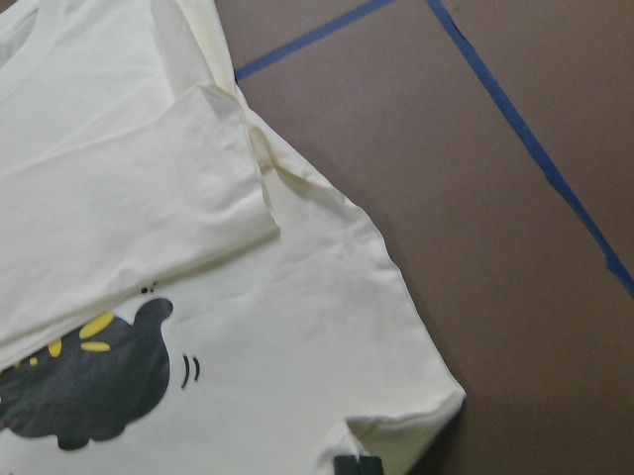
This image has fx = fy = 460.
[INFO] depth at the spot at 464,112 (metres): 0.334
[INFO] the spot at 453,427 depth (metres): 0.285
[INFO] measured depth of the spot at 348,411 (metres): 0.289
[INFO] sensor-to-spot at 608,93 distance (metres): 0.322
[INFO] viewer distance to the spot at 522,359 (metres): 0.289
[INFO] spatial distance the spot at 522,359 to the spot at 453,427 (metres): 0.061
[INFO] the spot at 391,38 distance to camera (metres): 0.358
